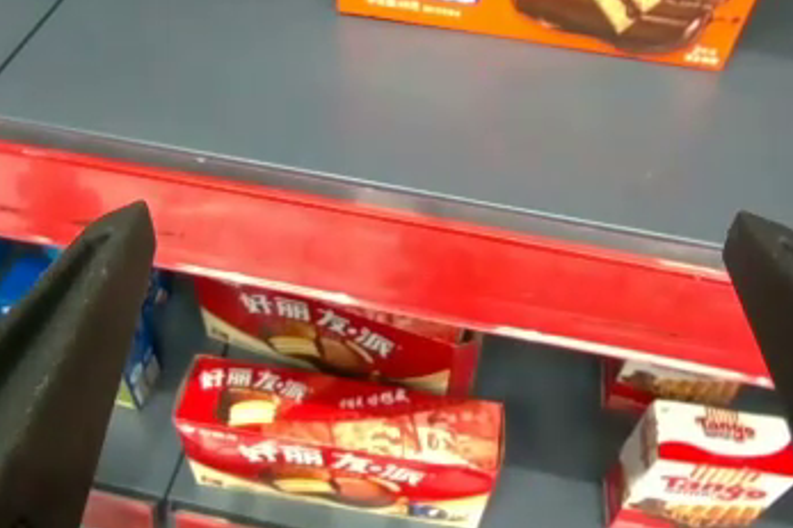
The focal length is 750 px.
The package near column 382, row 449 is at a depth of 0.545 meters.
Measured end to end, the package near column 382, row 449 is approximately 0.240 meters.
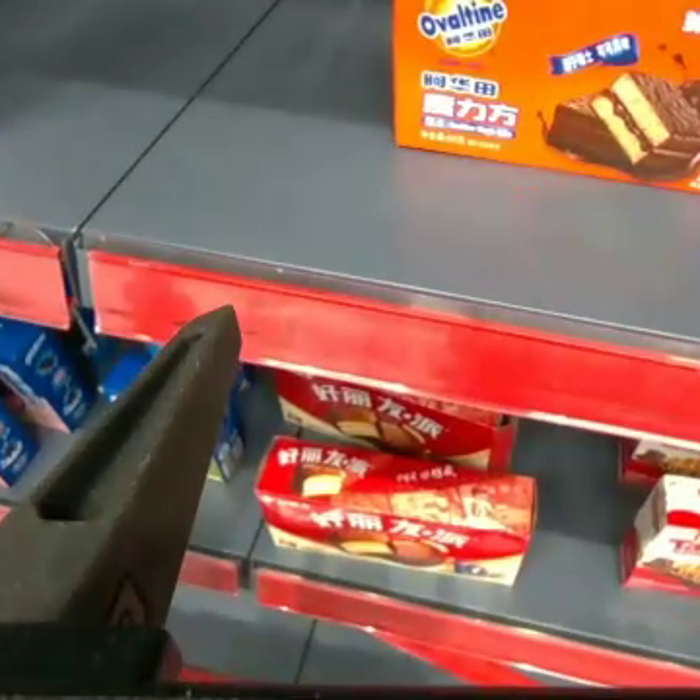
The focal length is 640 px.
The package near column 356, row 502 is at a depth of 0.550 meters.
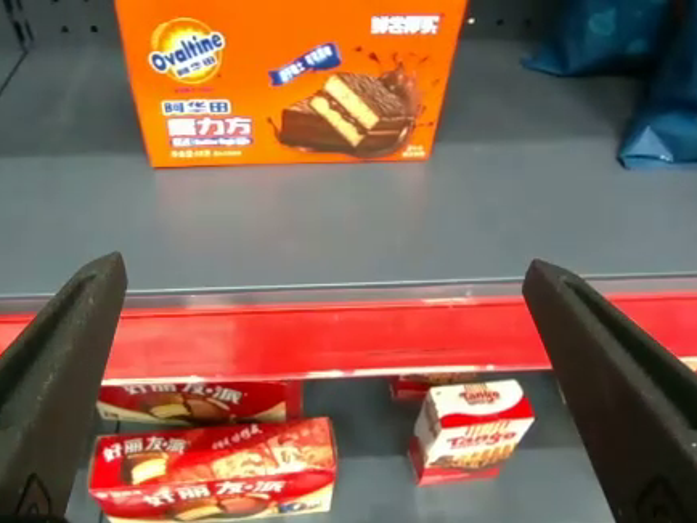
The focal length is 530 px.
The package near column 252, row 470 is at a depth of 0.518 meters.
